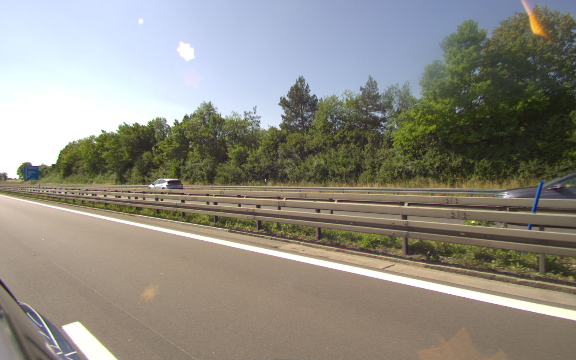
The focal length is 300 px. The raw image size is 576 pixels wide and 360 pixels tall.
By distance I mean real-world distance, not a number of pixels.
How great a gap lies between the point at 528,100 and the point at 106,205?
2572 cm

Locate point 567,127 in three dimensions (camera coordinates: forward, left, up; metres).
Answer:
(17.98, -17.07, 3.03)

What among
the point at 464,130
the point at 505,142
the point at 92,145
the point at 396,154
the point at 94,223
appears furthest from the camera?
the point at 92,145

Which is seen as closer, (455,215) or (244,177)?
(455,215)

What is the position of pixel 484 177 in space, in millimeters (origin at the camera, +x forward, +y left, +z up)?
(19993, -13410, 95)

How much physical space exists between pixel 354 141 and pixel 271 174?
33.7 ft

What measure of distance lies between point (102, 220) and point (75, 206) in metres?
9.02

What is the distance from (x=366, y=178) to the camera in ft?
83.6

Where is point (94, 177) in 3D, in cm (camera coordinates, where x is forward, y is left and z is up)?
(7682, 4858, 36)

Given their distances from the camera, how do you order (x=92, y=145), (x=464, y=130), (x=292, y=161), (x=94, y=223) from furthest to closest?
(x=92, y=145)
(x=292, y=161)
(x=464, y=130)
(x=94, y=223)

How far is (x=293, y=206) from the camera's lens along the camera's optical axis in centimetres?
729

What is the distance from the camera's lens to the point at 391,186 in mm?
23494

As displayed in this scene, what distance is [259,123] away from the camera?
1746 inches

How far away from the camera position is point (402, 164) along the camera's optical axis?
23325 millimetres

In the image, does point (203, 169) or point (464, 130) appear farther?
point (203, 169)

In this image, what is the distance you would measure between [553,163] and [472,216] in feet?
62.2

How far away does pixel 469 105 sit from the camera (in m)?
22.4

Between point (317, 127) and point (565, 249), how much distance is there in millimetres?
29007

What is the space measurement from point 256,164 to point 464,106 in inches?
834

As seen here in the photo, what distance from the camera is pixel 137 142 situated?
58316 mm

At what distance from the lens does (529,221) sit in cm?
440

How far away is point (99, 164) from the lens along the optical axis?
241 ft

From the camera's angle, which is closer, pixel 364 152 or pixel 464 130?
pixel 464 130
